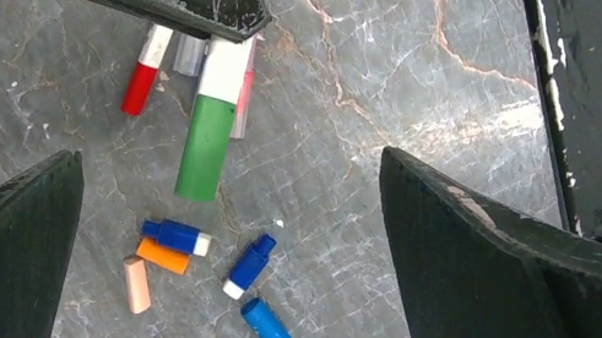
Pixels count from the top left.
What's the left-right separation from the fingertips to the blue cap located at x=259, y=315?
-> right: 0.015 m
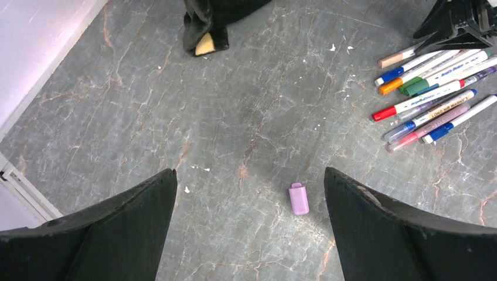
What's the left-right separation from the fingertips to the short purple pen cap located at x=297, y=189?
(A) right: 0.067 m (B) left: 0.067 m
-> A
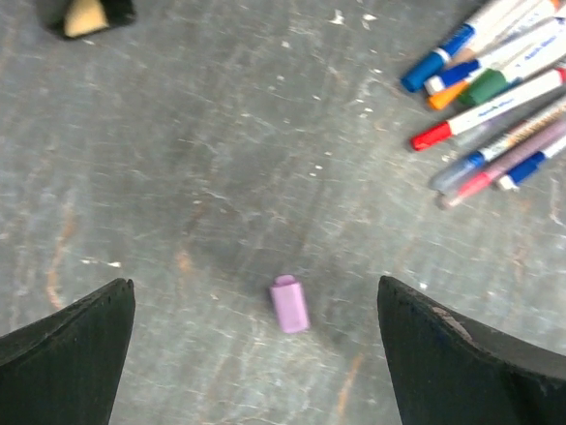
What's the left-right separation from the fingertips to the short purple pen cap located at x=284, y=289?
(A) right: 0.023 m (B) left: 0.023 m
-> A
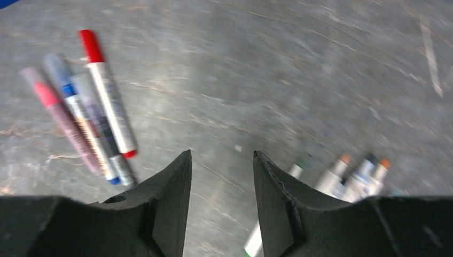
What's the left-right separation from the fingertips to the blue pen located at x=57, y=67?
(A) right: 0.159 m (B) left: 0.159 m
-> B
